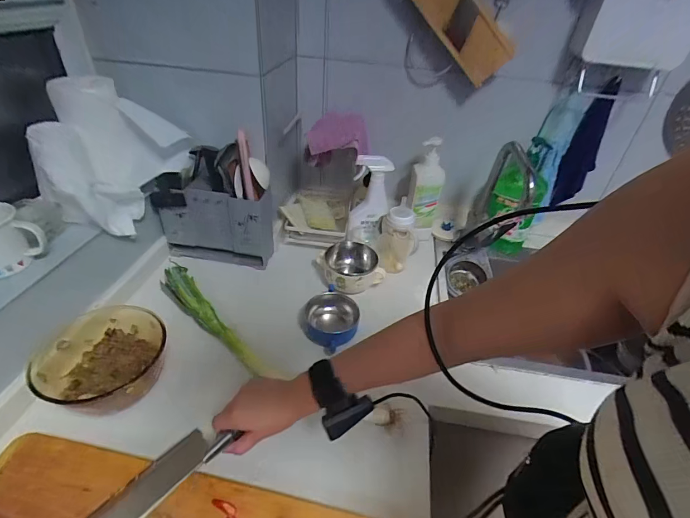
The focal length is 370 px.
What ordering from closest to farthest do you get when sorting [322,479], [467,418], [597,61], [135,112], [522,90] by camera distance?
[322,479]
[467,418]
[135,112]
[597,61]
[522,90]

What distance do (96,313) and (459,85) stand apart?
103.6 centimetres

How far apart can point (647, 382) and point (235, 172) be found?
2.570 feet

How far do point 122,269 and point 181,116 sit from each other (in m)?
0.430

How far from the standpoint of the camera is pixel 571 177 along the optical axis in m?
0.984

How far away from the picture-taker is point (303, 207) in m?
1.004

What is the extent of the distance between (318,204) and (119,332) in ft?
1.930

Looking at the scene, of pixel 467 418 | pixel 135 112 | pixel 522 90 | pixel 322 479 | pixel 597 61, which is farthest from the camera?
pixel 522 90

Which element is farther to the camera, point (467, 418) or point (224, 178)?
point (224, 178)

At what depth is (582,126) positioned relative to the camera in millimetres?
919

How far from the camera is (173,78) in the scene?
819 millimetres

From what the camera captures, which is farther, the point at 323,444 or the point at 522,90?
the point at 522,90

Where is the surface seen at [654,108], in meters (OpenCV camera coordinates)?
(0.748, -0.365, 0.895)

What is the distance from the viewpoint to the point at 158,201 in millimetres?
812

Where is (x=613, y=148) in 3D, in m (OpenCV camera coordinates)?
(0.688, -0.284, 0.948)

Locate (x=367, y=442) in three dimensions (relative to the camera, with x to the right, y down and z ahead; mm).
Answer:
(35, 287, 579)

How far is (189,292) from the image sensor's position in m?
0.763

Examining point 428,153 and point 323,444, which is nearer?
point 323,444

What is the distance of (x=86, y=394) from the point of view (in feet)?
1.863

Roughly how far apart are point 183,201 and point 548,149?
2.922ft

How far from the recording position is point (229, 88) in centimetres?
80.9

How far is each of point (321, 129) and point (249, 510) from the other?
84.1 centimetres

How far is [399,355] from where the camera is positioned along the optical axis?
44.1cm
